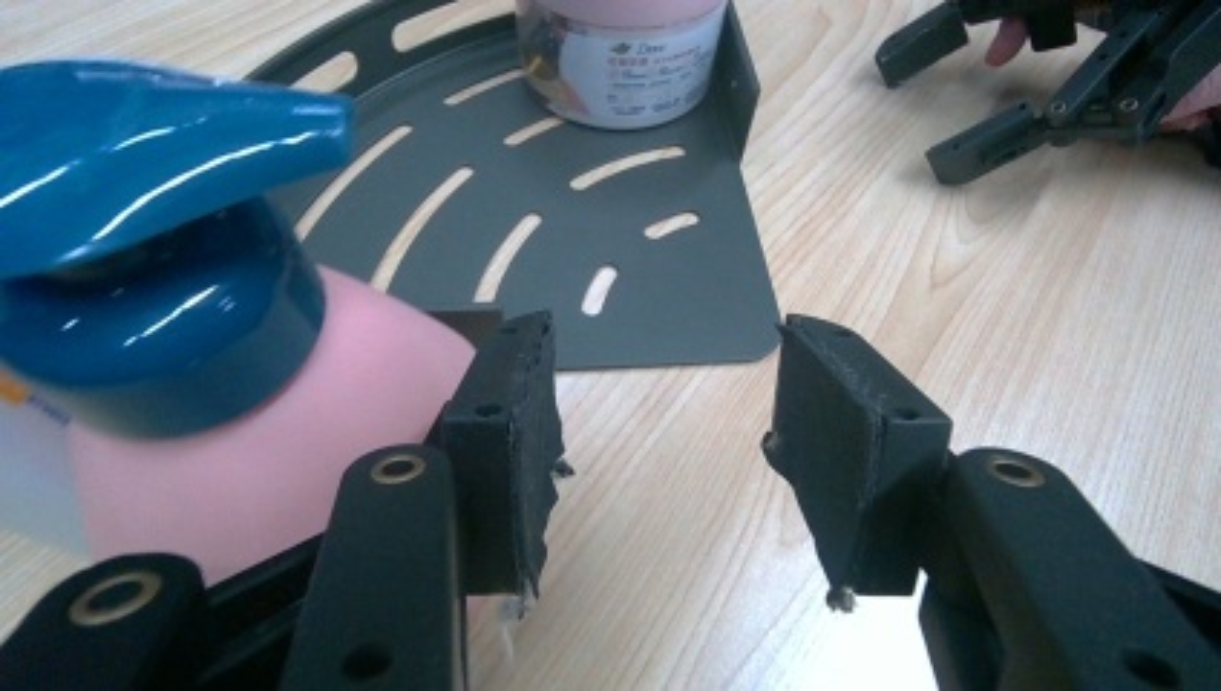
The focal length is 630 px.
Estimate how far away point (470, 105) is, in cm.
29.1
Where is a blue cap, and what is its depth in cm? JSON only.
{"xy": [185, 289], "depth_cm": 7.4}
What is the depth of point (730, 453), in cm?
20.6
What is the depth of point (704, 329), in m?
0.23
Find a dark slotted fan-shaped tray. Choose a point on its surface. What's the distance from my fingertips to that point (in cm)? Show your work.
Where the fingertips would meet: pixel (664, 387), depth ≈ 11.4 cm
Dark slotted fan-shaped tray: pixel (649, 274), depth ≈ 24.3 cm
Ahead = object depth − fingertip depth = 24.3 − 11.4 = 12.9 cm
Right of the fingertips ≈ 0.5 cm
Down from the fingertips ≈ -3.5 cm
Distance = √(ahead² + right² + down²) = √(12.9² + 0.5² + (-3.5)²) = 13.4 cm
